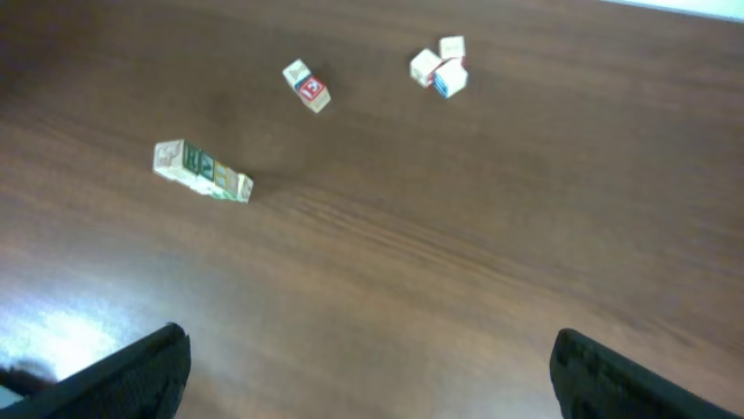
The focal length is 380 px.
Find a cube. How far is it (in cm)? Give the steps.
Position in the image: (427, 62)
Edges: (415, 80), (435, 56)
Size in pixels = √((435 − 415)² + (80 − 56)²) = 31 px
Physical size ≈ 4.0 cm
Distance from the camera = focal length × physical size ÷ size in pixels = 380 × 4.0 ÷ 31 = 49.0 cm
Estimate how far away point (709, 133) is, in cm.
46.0
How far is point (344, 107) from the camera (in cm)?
53.1
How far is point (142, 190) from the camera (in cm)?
53.7
